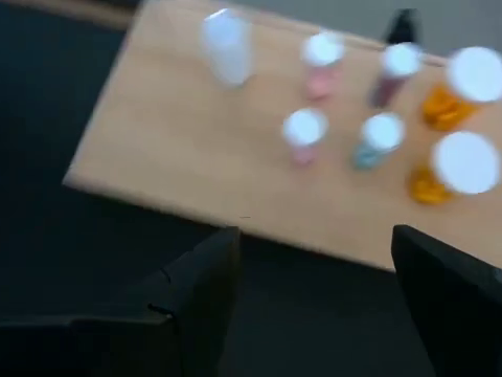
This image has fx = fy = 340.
If the white cap near 466,156 were picked up and set down at the white bottle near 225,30, it would have traveled across the image to the left.
The vertical direction in the picture that takes the white bottle to the white cap near 466,156 is down.
